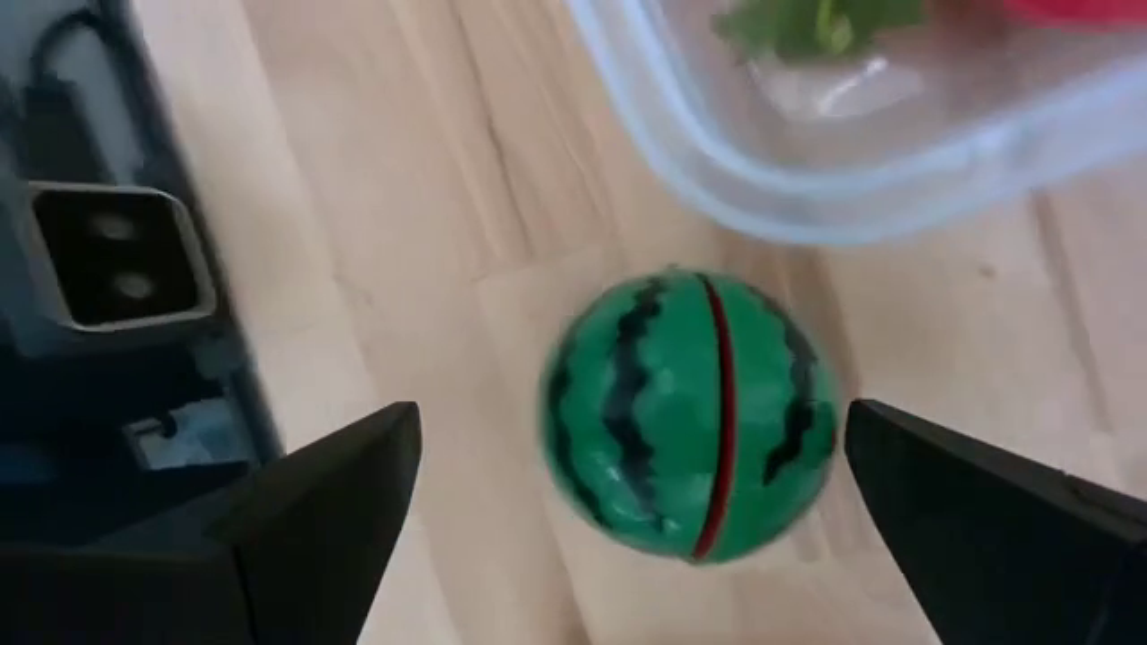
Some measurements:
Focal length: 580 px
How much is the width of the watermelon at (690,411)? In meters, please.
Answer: 0.055 meters
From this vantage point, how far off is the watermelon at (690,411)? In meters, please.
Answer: 0.099 meters
